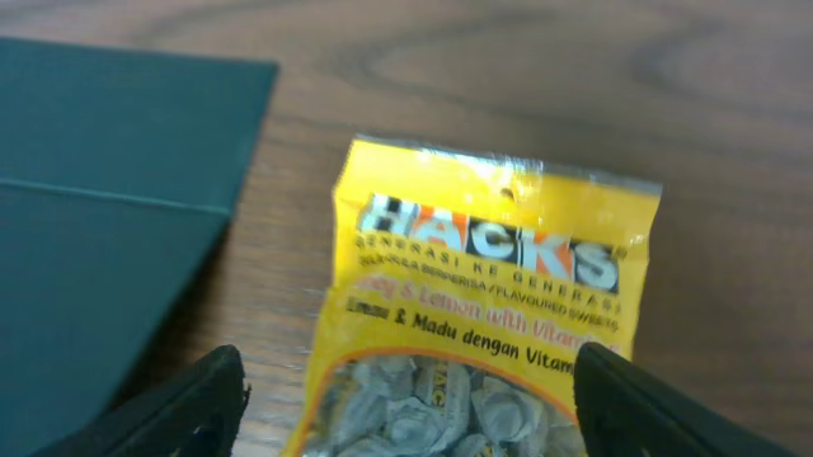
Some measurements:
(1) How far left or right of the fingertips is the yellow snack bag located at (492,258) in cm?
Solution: 2.9 centimetres to the right
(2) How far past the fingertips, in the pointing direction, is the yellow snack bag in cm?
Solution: Approx. 4.7 centimetres
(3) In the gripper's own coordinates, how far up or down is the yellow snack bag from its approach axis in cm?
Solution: 0.5 centimetres up
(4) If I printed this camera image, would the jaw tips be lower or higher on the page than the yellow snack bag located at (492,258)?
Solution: Lower
